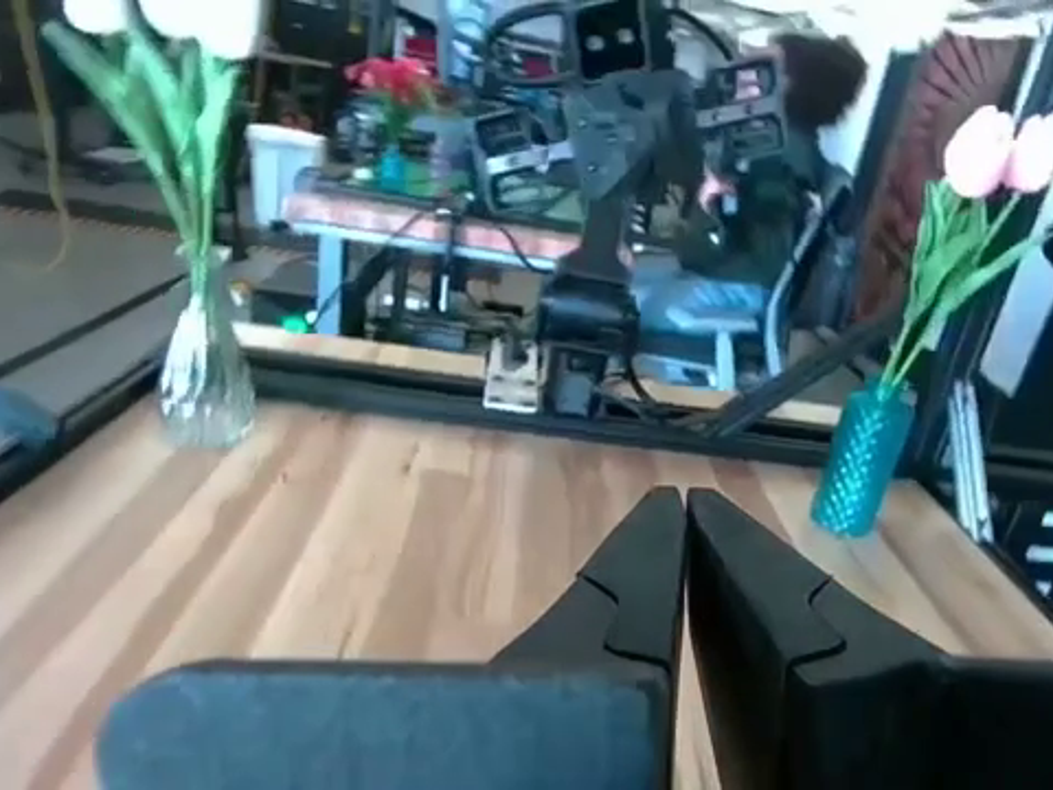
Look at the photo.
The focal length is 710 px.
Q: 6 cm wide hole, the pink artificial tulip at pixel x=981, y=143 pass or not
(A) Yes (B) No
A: (A)
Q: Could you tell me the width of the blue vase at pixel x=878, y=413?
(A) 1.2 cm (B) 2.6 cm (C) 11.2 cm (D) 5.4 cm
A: (D)
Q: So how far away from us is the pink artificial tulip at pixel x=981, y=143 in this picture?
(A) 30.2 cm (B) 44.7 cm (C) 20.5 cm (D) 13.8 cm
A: (B)
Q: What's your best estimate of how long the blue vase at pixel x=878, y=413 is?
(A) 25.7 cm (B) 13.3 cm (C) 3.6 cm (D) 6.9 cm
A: (B)
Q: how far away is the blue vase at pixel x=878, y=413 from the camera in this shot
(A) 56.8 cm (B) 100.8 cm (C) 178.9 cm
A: (A)
